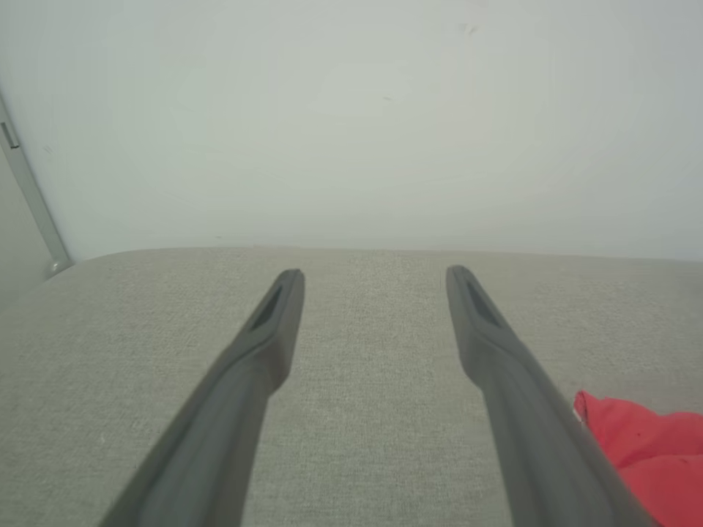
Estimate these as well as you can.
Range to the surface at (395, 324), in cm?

31.6 cm

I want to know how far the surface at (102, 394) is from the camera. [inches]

10.6 in

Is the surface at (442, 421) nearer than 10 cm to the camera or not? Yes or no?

No

